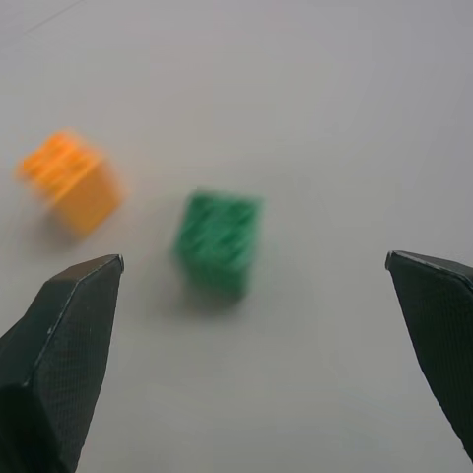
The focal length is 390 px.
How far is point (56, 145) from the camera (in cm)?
19.1
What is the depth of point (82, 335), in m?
0.07
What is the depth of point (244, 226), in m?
0.16
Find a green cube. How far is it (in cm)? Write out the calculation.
Location: (220, 239)
Edges: (177, 235), (254, 252)
Size in pixels = √((254 − 177)² + (252 − 235)²) = 79 px
True size ≈ 3.3 cm
Distance = focal length × true size ÷ size in pixels = 390 × 3.3 ÷ 79 = 16.3 cm
